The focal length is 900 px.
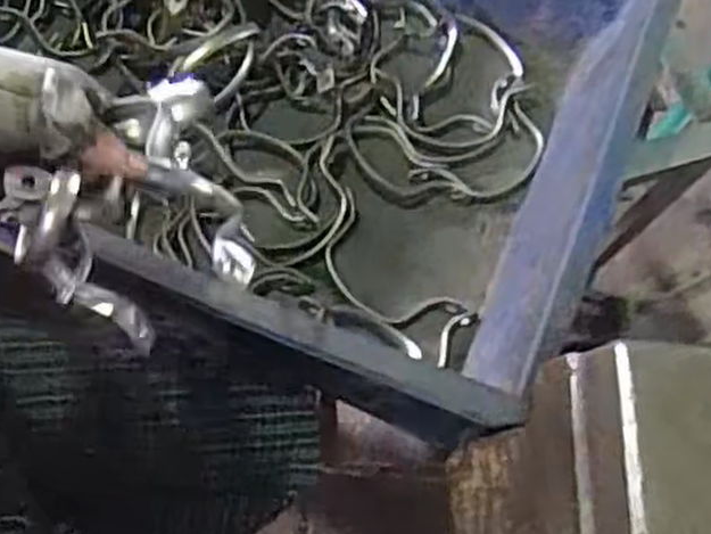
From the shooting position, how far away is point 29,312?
515 mm

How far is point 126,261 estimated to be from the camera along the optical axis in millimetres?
495

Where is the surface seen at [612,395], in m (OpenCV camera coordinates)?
(0.101, 0.051, 0.397)

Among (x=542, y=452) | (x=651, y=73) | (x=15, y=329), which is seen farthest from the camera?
(x=651, y=73)

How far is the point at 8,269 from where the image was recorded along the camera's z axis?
521mm

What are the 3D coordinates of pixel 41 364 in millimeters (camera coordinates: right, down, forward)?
(-182, 58, 507)

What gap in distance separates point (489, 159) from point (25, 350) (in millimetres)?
379

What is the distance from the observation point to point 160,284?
498 mm

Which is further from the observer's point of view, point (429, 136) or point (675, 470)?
point (429, 136)

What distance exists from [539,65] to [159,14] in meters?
0.30

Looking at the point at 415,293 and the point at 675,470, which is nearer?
the point at 675,470

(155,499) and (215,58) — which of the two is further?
(215,58)

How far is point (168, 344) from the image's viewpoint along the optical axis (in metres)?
0.57

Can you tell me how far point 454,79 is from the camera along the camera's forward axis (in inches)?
28.68

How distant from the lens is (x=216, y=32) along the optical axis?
0.67 m

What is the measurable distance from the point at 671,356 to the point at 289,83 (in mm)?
400

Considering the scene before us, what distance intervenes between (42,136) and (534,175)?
1.415 feet

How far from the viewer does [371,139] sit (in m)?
0.70

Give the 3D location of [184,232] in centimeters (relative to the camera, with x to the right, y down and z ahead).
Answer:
(-12.8, -2.5, 66.7)

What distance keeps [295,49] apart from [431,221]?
0.17 m

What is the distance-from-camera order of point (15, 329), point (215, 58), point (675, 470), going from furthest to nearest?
point (215, 58), point (15, 329), point (675, 470)

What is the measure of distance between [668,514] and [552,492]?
71 mm

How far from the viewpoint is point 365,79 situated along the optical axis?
2.305ft
